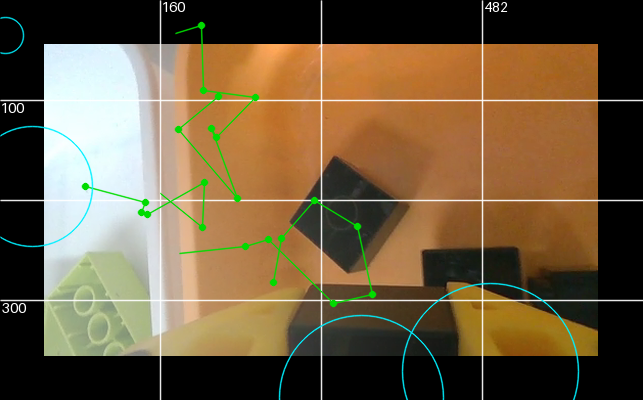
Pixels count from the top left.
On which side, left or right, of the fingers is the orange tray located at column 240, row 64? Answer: Left, judging by the image.
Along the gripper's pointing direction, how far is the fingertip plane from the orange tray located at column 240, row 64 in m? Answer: About 0.090 meters, forward only.
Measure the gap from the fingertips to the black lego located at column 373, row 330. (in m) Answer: The black lego located at column 373, row 330 is 0.024 meters away.
